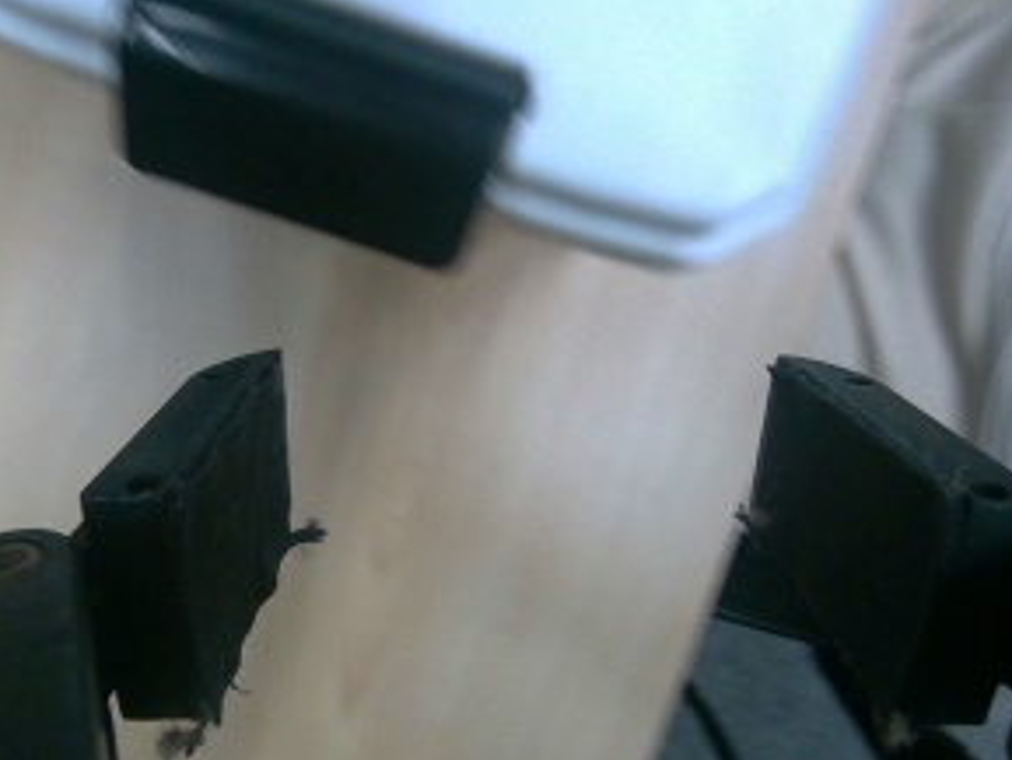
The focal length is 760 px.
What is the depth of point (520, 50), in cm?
13.0
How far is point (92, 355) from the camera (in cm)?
28.2
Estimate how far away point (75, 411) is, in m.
0.28
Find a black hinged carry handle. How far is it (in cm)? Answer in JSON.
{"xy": [309, 110], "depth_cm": 12.7}
